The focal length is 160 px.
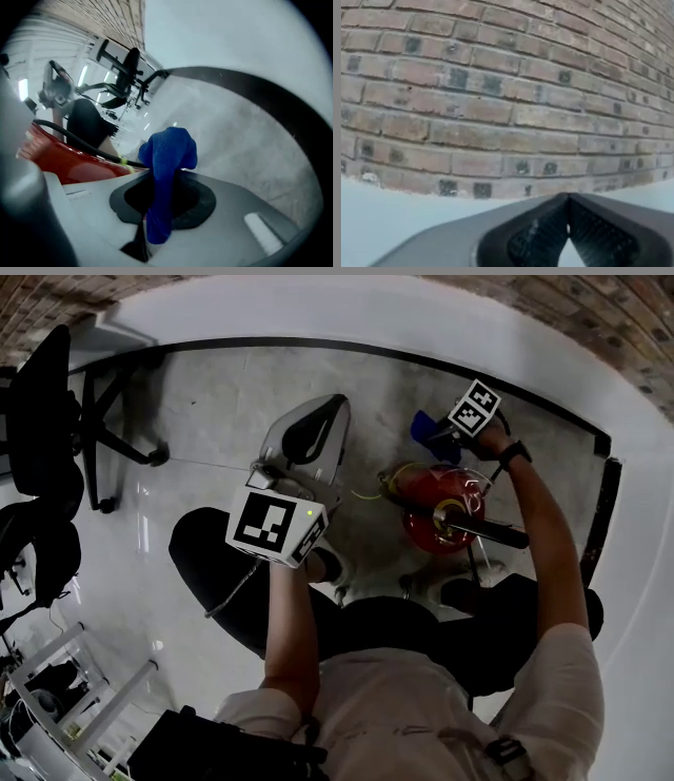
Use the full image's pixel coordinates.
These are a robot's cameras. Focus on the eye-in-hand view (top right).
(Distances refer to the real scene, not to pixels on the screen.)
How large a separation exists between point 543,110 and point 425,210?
1.161ft

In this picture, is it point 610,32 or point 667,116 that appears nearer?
point 610,32

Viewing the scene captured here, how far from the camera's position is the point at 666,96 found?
1.424 feet

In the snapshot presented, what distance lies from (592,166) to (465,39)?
46.0 cm

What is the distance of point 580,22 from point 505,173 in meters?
0.474

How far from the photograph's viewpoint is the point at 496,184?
1.219 ft

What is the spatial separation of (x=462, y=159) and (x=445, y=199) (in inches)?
3.83

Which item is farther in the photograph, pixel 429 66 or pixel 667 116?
pixel 667 116

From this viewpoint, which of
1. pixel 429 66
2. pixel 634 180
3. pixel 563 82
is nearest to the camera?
pixel 429 66

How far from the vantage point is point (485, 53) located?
0.351 m

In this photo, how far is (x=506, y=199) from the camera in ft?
1.233

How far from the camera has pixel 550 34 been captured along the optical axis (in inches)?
14.35

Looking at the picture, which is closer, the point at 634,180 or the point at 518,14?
the point at 518,14

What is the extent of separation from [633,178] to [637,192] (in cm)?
6.6

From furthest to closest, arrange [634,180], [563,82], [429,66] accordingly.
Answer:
[634,180]
[563,82]
[429,66]

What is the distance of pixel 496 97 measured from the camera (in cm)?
36.0

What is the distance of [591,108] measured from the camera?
392mm

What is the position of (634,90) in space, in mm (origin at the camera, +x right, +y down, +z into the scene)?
(415, -139, 409)

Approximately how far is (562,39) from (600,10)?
21.6 centimetres

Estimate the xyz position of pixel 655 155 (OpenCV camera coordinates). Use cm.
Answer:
(54.7, 10.5, 44.0)

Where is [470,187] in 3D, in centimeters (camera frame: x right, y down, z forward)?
(-8.5, 11.9, 36.4)

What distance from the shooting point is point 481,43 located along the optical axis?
0.347 m

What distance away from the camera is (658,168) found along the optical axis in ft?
1.463
